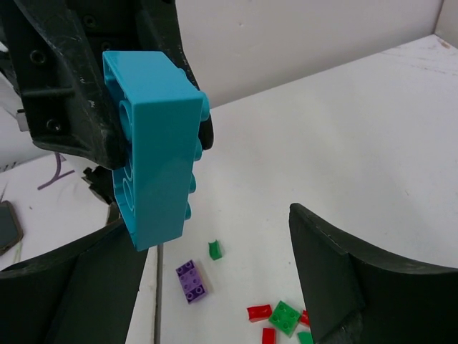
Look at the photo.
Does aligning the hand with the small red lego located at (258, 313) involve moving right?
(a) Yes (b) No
a

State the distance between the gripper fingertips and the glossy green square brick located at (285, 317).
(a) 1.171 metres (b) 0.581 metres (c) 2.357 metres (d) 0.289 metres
d

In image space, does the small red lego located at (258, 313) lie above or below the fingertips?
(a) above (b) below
b

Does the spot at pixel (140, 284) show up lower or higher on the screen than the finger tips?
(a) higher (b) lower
b

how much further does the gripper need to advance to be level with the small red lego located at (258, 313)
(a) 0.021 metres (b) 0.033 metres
a

